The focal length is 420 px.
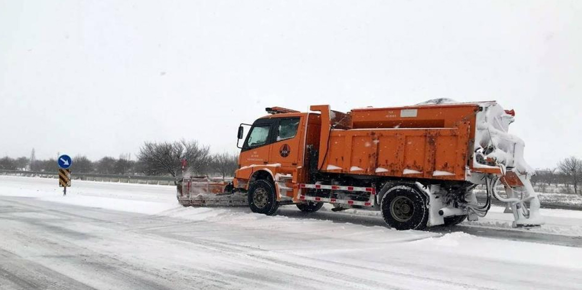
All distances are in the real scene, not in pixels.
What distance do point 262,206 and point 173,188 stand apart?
18231 mm

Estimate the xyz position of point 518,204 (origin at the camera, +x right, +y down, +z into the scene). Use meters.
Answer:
(4.67, 1.22, 8.71)

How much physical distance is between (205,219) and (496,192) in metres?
6.63

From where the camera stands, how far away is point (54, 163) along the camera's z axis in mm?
79000

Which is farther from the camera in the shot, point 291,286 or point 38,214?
point 38,214

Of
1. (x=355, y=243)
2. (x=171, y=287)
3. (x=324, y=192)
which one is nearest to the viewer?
(x=171, y=287)

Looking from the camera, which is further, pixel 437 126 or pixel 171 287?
pixel 437 126

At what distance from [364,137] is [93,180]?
3617 centimetres

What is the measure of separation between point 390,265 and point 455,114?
13.7 ft

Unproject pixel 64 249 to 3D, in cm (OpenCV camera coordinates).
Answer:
(-343, 159, 643)

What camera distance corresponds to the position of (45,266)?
211 inches

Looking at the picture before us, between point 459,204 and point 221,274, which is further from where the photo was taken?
point 459,204

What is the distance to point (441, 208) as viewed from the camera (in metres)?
9.00

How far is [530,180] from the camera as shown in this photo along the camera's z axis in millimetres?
9086

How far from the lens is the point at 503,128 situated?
9.03 metres

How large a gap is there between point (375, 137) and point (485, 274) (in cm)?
455

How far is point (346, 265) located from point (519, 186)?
204 inches

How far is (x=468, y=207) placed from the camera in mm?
9469

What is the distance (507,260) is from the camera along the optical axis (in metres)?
6.30

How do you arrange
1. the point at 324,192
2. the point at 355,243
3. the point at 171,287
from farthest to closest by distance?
the point at 324,192 > the point at 355,243 > the point at 171,287

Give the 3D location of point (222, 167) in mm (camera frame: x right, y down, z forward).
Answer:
(-6673, 2208, 41281)

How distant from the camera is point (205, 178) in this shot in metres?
12.8

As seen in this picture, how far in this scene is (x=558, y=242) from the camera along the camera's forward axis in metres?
8.20
